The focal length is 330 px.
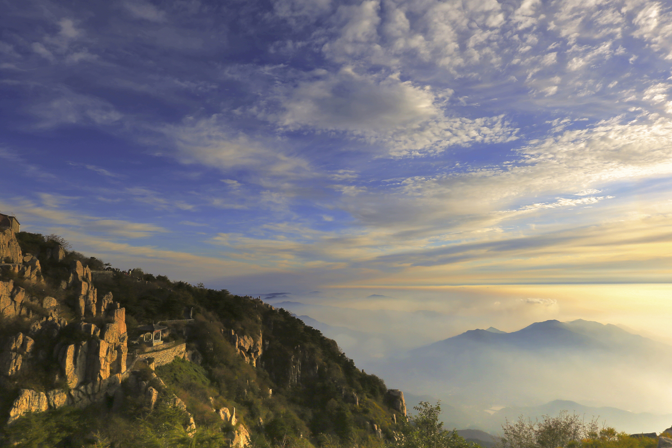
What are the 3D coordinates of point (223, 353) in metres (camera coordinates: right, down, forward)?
(-18.86, 22.57, 56.06)

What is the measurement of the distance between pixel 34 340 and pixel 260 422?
29888mm

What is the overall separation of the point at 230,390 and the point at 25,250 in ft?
122

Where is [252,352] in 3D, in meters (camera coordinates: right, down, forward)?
(-16.59, 26.53, 66.08)

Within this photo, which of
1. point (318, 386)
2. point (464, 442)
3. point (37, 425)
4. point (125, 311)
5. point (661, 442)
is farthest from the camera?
point (318, 386)

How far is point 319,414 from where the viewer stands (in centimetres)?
5904

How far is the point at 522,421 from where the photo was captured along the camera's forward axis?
4471cm

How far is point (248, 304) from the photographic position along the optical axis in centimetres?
7886

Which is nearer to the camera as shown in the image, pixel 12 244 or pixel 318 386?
pixel 12 244

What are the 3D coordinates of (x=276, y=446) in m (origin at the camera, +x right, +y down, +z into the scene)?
(-8.06, 31.52, 44.89)

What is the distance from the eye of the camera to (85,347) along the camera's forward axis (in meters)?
36.4

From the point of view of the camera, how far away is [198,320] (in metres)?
60.2

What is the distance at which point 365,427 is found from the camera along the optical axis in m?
57.7

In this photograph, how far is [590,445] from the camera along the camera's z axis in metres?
22.7

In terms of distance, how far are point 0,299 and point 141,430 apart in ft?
68.2

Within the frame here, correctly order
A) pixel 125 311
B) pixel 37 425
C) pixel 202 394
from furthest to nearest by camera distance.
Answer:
1. pixel 125 311
2. pixel 202 394
3. pixel 37 425

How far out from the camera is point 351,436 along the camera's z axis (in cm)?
5357

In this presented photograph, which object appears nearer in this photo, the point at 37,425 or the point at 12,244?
the point at 37,425

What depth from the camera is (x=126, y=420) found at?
34.4 meters

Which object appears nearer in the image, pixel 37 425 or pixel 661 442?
pixel 661 442

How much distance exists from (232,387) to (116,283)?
3034 cm

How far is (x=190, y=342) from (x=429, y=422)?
4082 cm

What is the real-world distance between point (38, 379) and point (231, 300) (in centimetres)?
4232
